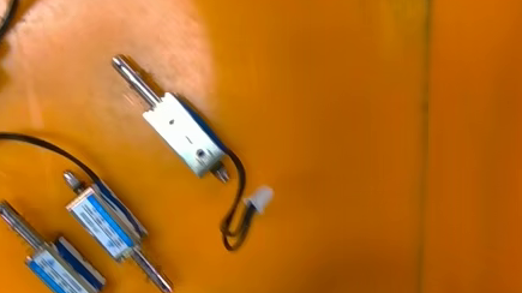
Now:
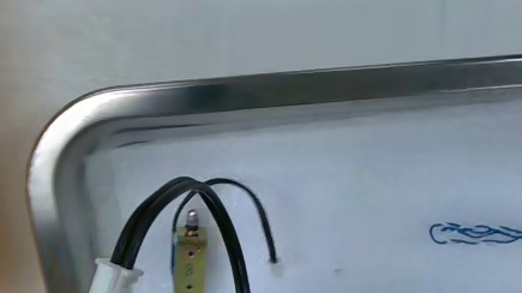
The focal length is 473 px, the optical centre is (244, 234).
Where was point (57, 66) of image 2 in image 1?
out of view
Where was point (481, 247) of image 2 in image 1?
out of view
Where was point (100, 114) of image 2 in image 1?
out of view
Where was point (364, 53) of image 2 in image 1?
out of view
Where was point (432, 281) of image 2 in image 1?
out of view
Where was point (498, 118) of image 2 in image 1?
out of view
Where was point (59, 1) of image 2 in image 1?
out of view
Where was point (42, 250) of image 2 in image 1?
out of view
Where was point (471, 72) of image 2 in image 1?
out of view
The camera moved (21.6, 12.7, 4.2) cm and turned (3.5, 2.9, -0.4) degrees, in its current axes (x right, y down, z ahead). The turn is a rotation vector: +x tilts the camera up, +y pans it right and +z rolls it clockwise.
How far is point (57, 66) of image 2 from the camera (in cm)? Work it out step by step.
In image 1: out of view, so can't triangulate
Depth ≈ 18.9 cm
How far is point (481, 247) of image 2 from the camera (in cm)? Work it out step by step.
In image 1: out of view, so can't triangulate
Depth ≈ 22.5 cm
